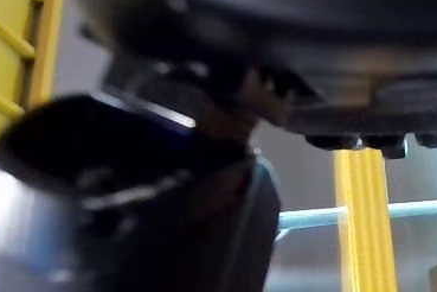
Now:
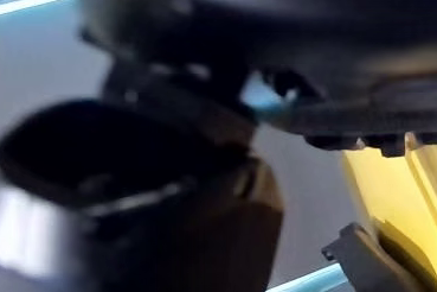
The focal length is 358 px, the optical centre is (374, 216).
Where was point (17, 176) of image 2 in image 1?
on the gripper
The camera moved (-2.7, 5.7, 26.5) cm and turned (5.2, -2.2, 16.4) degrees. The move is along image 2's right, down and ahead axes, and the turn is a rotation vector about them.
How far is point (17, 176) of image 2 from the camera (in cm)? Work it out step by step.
Same point in image 1: it moves with the camera, so can't triangulate
Depth by eye ≈ 3.9 cm
